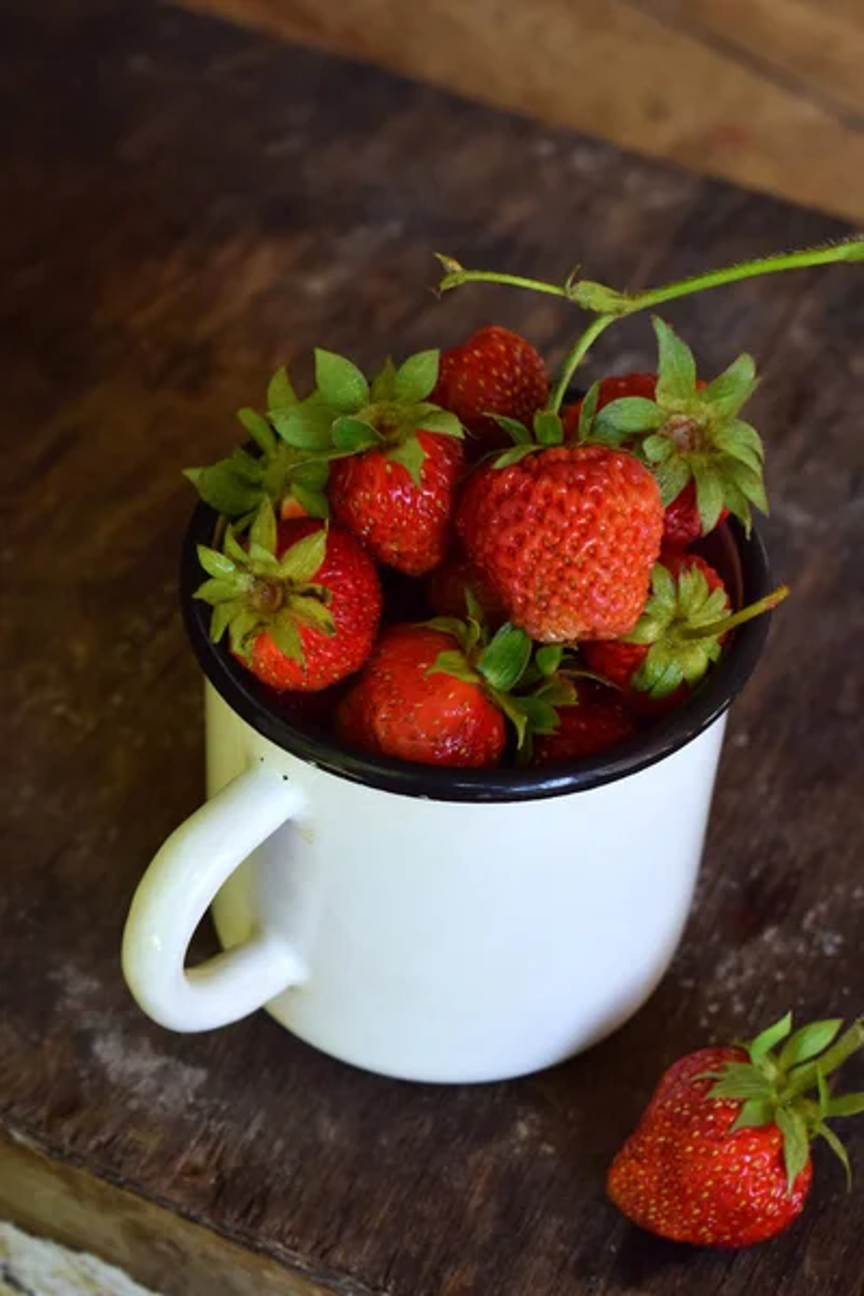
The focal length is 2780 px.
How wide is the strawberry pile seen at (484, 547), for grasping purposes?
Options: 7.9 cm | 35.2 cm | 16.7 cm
7.9 cm
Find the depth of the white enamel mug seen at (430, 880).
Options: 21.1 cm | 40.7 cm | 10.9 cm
40.7 cm
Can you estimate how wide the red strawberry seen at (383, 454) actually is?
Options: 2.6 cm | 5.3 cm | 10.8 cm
2.6 cm
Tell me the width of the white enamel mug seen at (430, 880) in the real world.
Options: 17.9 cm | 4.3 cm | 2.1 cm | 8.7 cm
8.7 cm
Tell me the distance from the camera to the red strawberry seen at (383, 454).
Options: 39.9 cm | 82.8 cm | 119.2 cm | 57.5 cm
39.9 cm
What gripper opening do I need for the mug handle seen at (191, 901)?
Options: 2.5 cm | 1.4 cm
2.5 cm
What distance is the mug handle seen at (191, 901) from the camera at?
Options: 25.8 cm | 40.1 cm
40.1 cm
